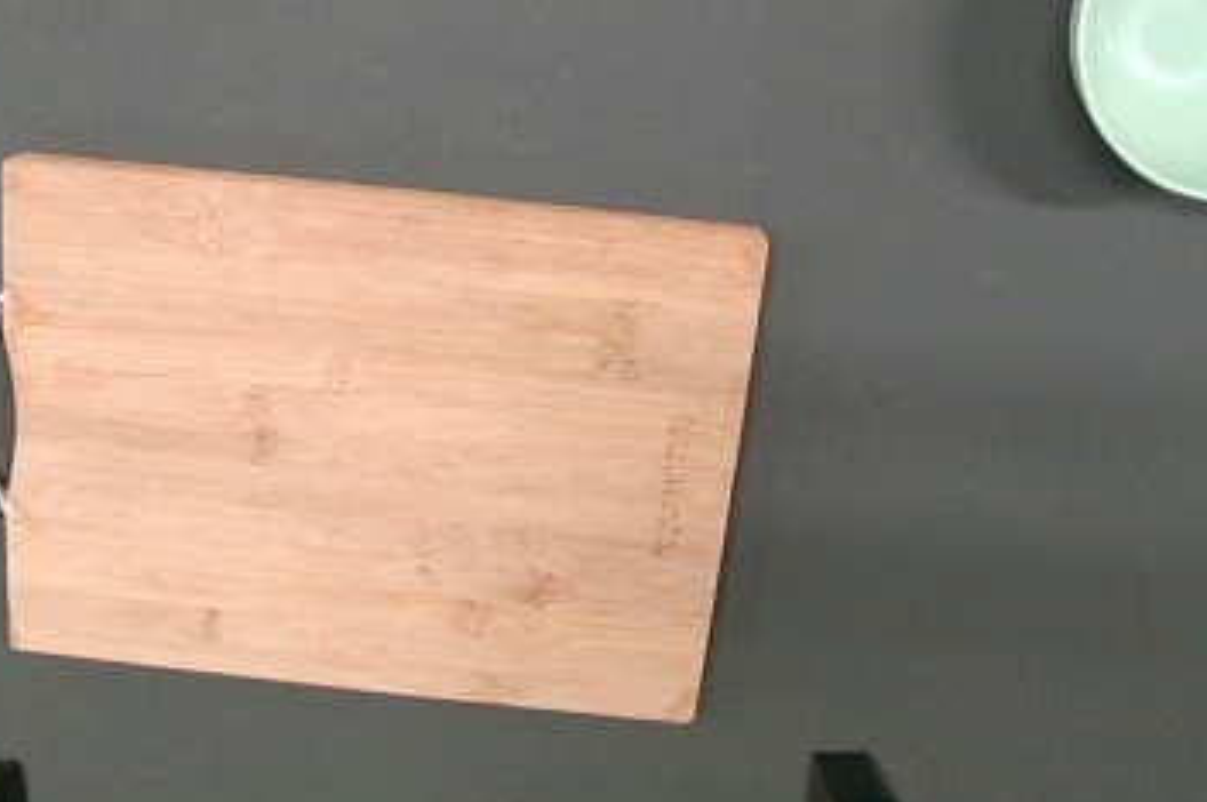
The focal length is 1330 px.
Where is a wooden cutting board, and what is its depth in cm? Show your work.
Position in the image: (354, 436)
Edges: (14, 400), (730, 477)
Apparent size = sqrt((730 - 14)^2 + (477 - 400)^2) = 720 px
Physical size: about 32.3 cm
Distance from the camera = focal length * physical size / apparent size = 1330 * 32.3 / 720 = 59.7 cm
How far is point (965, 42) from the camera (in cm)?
54.9
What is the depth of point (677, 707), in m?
0.623
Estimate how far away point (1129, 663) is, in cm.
62.0
